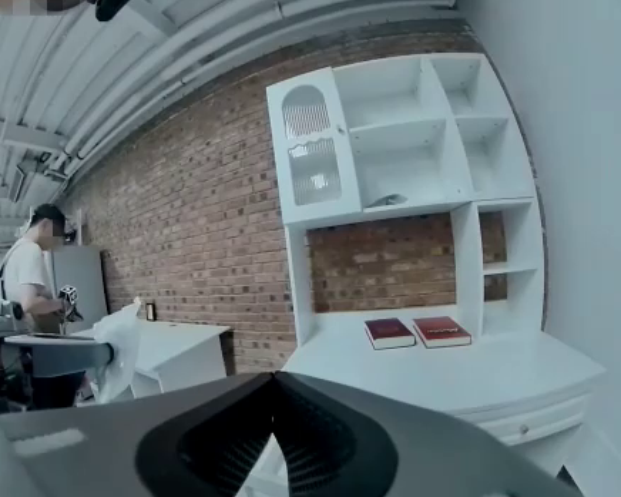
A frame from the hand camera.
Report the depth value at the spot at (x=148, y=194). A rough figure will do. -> It's roughly 1.46 m from the lens.
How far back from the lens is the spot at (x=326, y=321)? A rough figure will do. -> I'd estimate 1.04 m.
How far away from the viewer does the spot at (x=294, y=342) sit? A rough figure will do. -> Somewhere near 1.16 m.
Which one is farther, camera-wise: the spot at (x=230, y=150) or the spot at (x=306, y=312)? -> The more distant is the spot at (x=230, y=150).
